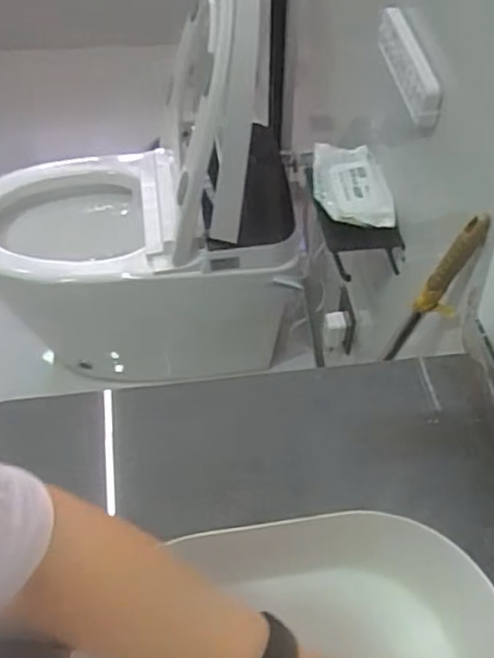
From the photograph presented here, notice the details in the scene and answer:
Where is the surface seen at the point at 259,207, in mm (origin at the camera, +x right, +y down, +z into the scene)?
(43, -327, 1900)

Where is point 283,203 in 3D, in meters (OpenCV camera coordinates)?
(0.111, -0.337, 1.882)

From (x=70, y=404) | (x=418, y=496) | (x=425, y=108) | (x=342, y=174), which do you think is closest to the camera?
(x=418, y=496)

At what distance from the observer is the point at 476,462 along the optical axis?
20.69 inches

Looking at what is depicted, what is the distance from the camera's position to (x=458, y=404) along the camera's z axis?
56.3 centimetres

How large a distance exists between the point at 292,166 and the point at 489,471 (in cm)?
138.5

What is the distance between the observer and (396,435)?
548 millimetres

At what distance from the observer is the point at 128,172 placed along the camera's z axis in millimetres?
1540

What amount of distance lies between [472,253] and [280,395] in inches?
10.89

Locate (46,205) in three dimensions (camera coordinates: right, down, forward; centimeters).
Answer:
(-43.7, -25.9, 153.2)

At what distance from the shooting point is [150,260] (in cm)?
132.6

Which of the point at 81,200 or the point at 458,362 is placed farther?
the point at 81,200

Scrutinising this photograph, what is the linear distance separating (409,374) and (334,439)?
0.322ft

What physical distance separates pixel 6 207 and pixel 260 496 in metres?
1.21

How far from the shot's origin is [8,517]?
0.28m

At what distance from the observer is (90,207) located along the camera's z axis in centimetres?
153.9

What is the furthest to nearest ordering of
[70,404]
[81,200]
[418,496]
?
[81,200], [70,404], [418,496]

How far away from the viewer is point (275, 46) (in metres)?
2.40

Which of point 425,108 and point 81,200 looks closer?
point 425,108

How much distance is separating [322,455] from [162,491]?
13.6 centimetres

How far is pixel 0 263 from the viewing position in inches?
53.16

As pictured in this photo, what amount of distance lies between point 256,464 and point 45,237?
3.768ft

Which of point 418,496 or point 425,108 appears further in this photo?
point 425,108
